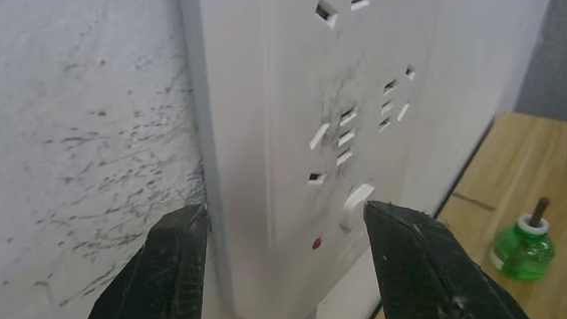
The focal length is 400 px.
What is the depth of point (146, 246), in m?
0.073
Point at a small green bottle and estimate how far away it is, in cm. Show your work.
Position in the image: (524, 249)
Endpoints: (514, 224), (548, 266)
Size in pixels = sqrt((548 - 514)^2 + (266 - 224)^2) = 54 px
Real size: about 4.6 cm
Distance = focal length * real size / size in pixels = 400 * 4.6 / 54 = 34.1 cm
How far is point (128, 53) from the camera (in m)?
0.085
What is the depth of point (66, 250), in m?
0.091
